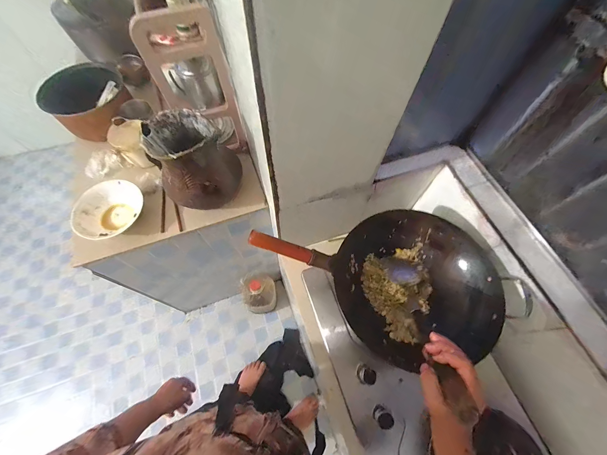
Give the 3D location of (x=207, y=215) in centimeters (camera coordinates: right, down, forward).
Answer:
(-25.8, -3.2, 70.3)

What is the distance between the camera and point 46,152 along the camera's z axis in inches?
67.25

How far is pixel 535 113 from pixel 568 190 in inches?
6.84

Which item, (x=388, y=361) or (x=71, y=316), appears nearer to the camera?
(x=388, y=361)

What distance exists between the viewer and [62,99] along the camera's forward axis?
80.5 cm

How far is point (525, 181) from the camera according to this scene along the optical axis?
0.615 meters

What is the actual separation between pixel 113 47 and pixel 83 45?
0.284 ft

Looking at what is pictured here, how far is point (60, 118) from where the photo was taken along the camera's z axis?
2.398ft

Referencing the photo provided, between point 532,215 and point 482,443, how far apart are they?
0.539 metres

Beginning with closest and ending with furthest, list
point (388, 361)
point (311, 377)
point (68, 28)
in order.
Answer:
1. point (388, 361)
2. point (68, 28)
3. point (311, 377)

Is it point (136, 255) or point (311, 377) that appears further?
point (311, 377)

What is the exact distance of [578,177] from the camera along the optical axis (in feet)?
1.699

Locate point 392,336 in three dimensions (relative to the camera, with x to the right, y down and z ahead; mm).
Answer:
(211, 258, 619)

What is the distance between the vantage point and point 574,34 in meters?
0.448

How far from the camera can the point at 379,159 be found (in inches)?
22.91

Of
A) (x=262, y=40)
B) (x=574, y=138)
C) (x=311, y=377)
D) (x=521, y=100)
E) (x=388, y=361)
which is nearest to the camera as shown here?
(x=262, y=40)

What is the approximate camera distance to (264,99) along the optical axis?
14.18 inches

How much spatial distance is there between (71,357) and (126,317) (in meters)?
0.267

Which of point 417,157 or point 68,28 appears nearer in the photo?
point 417,157

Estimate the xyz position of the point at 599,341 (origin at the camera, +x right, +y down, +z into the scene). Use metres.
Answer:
(0.597, 0.230, 0.530)

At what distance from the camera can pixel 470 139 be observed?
699 mm

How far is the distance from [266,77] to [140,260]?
2.178 feet

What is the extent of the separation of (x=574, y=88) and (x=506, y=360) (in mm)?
689
